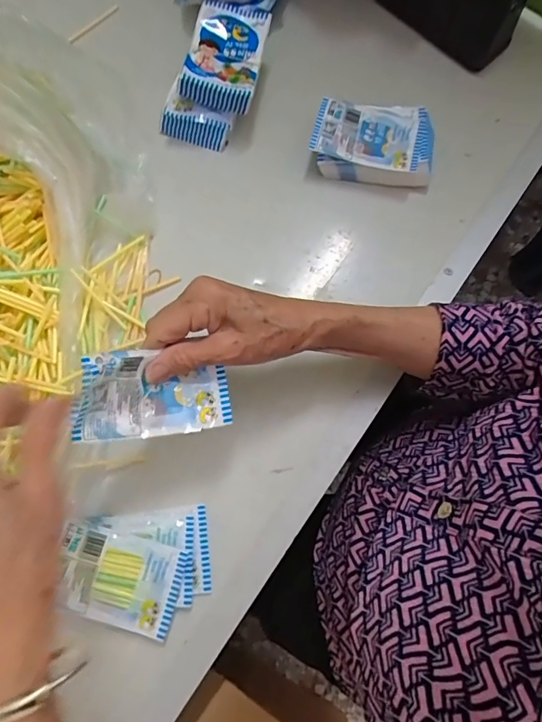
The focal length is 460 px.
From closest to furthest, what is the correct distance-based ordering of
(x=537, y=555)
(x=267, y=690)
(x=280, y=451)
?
1. (x=537, y=555)
2. (x=280, y=451)
3. (x=267, y=690)

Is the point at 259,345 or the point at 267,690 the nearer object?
the point at 259,345

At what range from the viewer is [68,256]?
39.8cm

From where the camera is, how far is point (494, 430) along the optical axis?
12.33 inches

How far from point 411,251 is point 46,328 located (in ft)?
1.12

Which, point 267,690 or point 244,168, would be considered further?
point 267,690

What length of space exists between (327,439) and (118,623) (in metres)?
0.21

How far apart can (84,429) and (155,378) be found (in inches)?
2.11

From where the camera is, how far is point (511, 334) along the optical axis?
1.151ft

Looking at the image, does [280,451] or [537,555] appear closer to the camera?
[537,555]

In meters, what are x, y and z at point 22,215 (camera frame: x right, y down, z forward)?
(-0.216, -0.127, 0.404)

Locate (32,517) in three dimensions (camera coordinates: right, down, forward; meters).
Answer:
(-0.114, 0.075, 0.224)

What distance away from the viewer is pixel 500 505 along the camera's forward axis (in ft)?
0.88

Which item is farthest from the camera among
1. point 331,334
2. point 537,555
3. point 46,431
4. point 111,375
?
point 331,334

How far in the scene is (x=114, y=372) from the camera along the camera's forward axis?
0.962 ft

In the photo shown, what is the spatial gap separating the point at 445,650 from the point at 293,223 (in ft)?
1.19

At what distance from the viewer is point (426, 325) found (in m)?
0.34

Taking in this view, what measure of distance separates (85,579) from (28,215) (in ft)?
1.00

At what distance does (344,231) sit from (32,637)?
390 millimetres

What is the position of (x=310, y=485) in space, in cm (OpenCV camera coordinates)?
(3.3, 10.4, 38.5)

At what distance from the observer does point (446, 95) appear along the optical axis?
64.4 centimetres

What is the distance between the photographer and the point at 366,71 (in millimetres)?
615

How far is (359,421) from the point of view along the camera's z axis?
39.6cm
